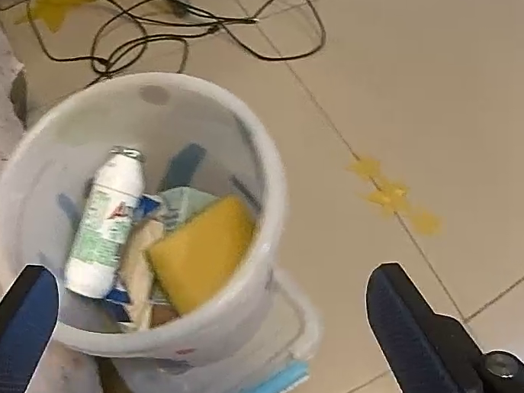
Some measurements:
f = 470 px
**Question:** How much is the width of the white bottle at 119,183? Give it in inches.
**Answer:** 1.4 in

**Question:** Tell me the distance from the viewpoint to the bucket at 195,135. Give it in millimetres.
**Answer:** 357 mm

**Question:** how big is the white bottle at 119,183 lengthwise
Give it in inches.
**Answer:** 4.6 in

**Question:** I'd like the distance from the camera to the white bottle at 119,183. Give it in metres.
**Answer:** 0.347 m

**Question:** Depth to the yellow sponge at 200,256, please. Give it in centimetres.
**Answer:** 31.9 cm

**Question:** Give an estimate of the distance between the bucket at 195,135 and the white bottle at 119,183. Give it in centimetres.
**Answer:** 6.8 cm

